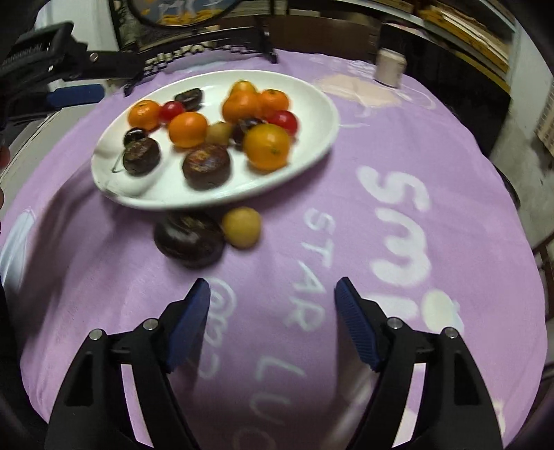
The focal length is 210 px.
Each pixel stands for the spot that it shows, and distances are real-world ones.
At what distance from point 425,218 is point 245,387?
180 millimetres

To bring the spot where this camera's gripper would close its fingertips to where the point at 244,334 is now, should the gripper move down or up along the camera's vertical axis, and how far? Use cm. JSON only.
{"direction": "down", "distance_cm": 2.3}

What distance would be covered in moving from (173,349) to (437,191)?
0.237 meters

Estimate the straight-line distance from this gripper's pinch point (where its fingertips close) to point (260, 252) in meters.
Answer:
0.023

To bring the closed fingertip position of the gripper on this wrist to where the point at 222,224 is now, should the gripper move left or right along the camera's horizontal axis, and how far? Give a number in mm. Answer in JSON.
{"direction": "left", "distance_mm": 35}

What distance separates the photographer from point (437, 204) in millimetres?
155

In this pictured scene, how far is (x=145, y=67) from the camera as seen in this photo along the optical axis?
0.360 metres

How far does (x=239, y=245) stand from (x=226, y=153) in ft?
0.231

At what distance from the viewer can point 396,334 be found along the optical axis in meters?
0.063

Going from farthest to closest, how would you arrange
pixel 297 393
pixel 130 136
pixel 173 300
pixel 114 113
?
pixel 114 113
pixel 130 136
pixel 173 300
pixel 297 393

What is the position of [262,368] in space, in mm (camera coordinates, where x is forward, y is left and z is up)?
(95, 6, -76)

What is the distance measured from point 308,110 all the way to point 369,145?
0.250 feet

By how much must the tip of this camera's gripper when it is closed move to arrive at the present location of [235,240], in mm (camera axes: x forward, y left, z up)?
(-2, 25, 28)

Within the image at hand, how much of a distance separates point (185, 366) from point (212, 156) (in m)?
0.139

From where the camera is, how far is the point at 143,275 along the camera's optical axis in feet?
0.399

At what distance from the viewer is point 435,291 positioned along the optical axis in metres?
0.112

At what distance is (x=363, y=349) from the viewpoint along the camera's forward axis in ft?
0.234

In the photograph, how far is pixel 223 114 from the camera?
17.9 centimetres

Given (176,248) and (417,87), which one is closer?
(176,248)

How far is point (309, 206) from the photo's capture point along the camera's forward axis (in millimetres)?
155

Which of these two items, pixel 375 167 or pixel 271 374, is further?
pixel 375 167

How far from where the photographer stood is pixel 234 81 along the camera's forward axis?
0.248 m

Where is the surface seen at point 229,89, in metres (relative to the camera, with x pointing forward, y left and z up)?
(0.248, 0.063, 0.192)

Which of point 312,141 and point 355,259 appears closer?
point 355,259

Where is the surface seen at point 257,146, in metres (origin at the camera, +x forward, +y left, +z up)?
(0.141, 0.012, 0.056)

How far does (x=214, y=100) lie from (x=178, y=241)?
22.1cm

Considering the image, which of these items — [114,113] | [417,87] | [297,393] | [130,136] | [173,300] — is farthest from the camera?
[417,87]
